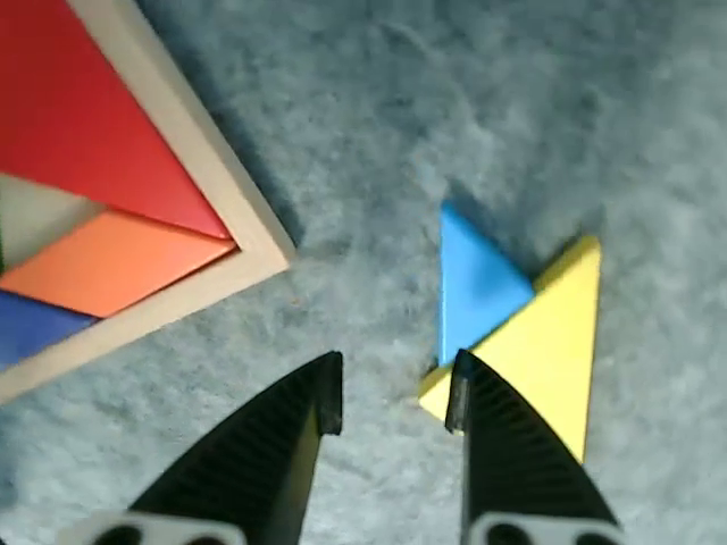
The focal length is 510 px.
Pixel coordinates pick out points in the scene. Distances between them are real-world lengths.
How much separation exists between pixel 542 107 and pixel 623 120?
2.0 cm

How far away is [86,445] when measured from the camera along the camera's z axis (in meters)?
0.189

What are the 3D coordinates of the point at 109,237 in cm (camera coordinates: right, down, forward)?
(-7.2, -0.9, 13.9)

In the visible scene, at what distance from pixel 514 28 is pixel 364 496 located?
160 millimetres

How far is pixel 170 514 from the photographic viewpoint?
7.7cm

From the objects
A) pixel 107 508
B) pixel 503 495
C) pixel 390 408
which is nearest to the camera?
pixel 503 495

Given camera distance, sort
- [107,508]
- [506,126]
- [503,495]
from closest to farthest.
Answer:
[503,495] → [506,126] → [107,508]

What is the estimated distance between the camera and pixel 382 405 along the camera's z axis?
170 millimetres

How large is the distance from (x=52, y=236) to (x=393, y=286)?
0.326 feet

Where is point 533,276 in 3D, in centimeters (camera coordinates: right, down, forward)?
(4.4, 0.1, 14.4)

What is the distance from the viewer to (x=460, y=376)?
0.118 meters

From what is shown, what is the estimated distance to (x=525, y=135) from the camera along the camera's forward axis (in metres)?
0.127

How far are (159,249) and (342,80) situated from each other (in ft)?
0.218

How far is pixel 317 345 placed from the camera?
0.527ft

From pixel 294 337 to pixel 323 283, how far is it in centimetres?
2.2

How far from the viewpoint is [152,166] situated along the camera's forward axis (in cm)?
12.8

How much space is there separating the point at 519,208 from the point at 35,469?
204mm

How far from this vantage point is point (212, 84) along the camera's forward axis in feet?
0.421

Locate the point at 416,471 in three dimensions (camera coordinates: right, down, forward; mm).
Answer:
(14, 70, 182)

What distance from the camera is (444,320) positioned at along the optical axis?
146 mm

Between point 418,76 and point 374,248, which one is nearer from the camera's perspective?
point 418,76

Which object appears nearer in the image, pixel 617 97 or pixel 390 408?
pixel 617 97

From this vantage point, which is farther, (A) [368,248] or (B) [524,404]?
(A) [368,248]
